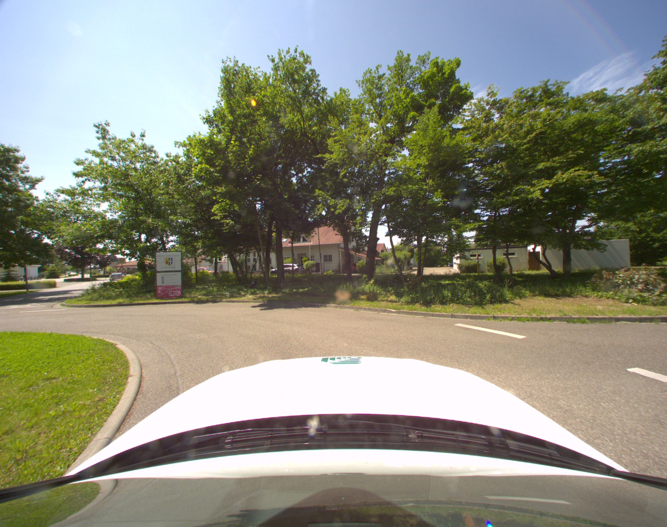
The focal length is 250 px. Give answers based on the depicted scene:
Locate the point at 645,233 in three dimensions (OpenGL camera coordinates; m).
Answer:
(28.65, 2.60, -23.23)

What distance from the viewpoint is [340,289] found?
39.3 feet

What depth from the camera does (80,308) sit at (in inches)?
487

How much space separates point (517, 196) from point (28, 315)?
1959cm

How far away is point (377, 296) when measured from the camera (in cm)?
976

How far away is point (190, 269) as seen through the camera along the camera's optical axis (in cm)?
1716

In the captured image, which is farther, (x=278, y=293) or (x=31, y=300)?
(x=31, y=300)

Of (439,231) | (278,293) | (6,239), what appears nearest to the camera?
(439,231)

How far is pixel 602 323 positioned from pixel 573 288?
3.33 meters

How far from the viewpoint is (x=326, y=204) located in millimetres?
10864

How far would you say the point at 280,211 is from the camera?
1282 centimetres

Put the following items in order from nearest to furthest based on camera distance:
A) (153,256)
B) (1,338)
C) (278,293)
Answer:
1. (1,338)
2. (278,293)
3. (153,256)

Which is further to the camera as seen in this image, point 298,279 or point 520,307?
point 298,279

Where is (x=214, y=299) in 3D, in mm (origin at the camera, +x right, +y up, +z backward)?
(-6156, -1837, -12466)

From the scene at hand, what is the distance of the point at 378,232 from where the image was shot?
52.0 ft

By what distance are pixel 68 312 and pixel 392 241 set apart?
14.1 metres

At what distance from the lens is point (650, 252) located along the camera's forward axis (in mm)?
22483

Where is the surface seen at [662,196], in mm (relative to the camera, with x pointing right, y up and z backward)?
(13823, 2774, -10637)

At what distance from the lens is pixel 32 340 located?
5314 millimetres

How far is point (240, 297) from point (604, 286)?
1450 centimetres

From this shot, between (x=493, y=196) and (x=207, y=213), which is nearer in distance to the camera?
(x=493, y=196)

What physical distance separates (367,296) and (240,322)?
4.85 m

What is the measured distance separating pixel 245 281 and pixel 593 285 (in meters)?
19.0
